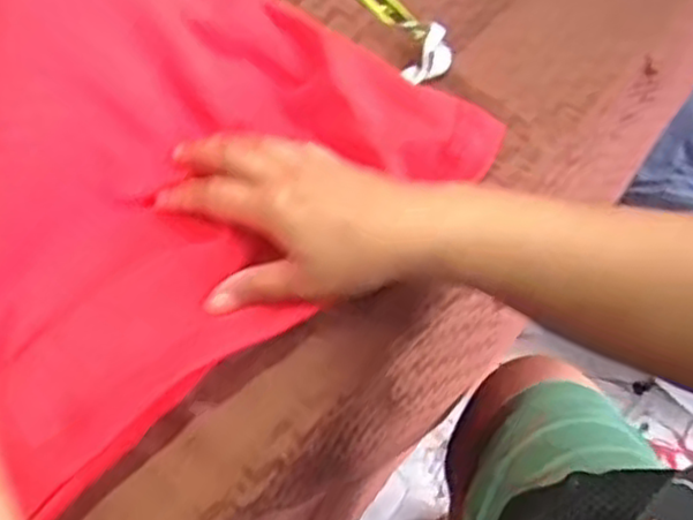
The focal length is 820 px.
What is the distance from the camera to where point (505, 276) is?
0.393 meters

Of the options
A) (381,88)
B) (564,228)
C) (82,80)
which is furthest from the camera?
(381,88)

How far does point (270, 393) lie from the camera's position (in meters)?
0.412

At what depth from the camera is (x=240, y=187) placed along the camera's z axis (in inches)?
17.10

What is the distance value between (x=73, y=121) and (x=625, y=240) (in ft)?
0.926

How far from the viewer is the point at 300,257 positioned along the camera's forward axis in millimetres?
406

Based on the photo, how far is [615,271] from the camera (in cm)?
37.3

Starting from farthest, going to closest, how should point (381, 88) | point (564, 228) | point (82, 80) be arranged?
1. point (381, 88)
2. point (82, 80)
3. point (564, 228)

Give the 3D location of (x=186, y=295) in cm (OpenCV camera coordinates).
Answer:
(-8.5, 1.9, 43.8)

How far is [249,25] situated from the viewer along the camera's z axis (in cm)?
49.7

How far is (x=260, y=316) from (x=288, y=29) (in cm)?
18.9

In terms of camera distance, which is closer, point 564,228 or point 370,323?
point 564,228

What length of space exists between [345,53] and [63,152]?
17.6 centimetres

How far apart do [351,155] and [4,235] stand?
0.195 metres

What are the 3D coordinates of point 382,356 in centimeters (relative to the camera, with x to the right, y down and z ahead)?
(2.0, 5.3, 45.1)

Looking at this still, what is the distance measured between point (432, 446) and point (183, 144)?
1.272 ft

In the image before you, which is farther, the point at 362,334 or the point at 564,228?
the point at 362,334

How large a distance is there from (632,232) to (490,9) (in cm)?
28.1

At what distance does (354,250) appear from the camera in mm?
402

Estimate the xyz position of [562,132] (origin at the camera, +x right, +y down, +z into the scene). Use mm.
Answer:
(139, -83, 527)

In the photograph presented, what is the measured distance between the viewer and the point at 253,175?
0.437 meters

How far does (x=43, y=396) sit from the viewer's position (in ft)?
1.275
